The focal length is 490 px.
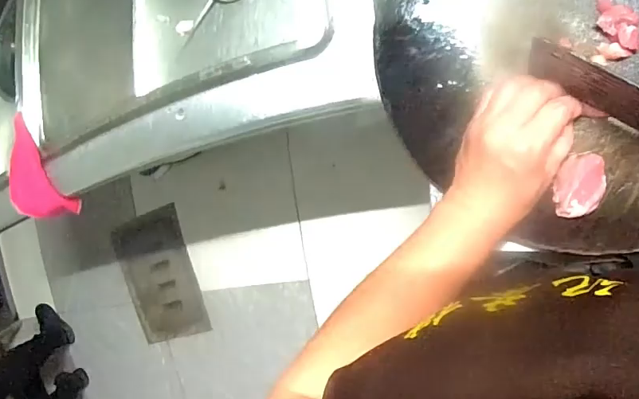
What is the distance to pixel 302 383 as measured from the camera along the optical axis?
30.4 centimetres

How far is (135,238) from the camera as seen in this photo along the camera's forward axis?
1.604m

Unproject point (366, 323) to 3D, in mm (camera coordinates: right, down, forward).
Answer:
(31, 82, 320)

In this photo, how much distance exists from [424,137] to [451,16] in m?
0.109

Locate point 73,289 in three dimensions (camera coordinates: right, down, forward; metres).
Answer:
(-0.982, 0.256, 1.719)

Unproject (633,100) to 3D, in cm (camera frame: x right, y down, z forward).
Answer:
(24.5, -9.6, 34.0)

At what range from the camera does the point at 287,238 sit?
1.410 meters

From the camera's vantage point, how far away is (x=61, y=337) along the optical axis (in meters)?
1.761

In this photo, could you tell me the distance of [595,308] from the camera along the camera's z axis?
19.5cm

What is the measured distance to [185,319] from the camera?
1577 mm

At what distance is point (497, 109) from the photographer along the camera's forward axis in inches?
13.53

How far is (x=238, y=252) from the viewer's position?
145.4 centimetres

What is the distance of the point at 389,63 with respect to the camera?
1.359 feet
